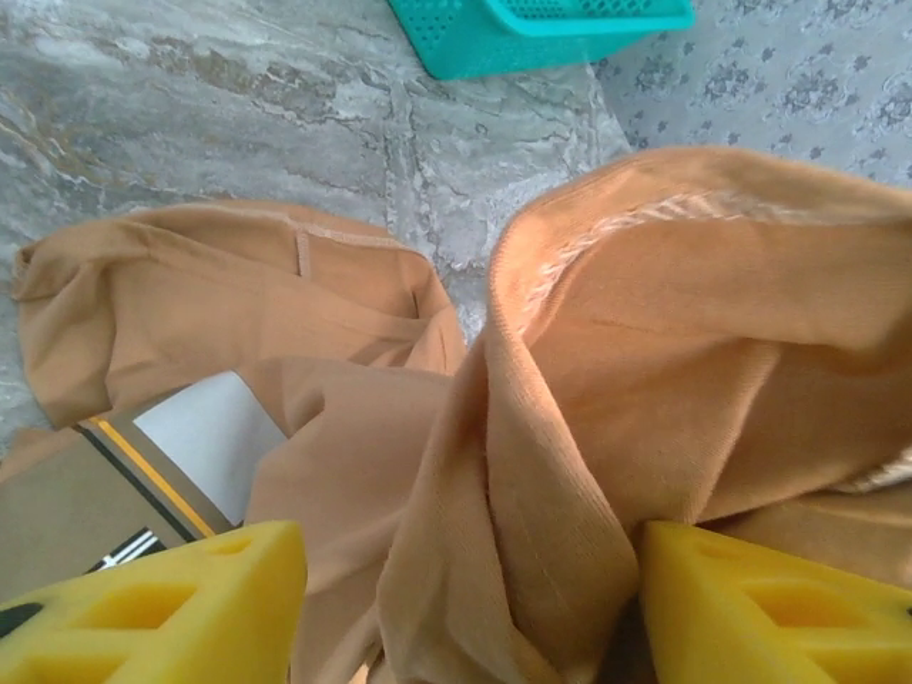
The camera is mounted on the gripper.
Question: Give the vertical distance between the gripper's pointing direction and the cloth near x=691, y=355 in the hand-mounted camera view. Reply in plain English.
Answer: You need 0.034 m up.

Question: Which way is the cloth, left or right of the gripper jaws? Reply in plain English.
Answer: Easy: right.

Question: lateral delta fingertips to the white label near x=214, y=428
Reply in plain English.
Answer: Roughly 0.109 m to the left for the white label near x=214, y=428.

Question: Is the gripper going to be short of the white label near x=214, y=428 even after moving 0.08 m in the direction it points? Write 1 for yes and 0 for no.
Answer: 1

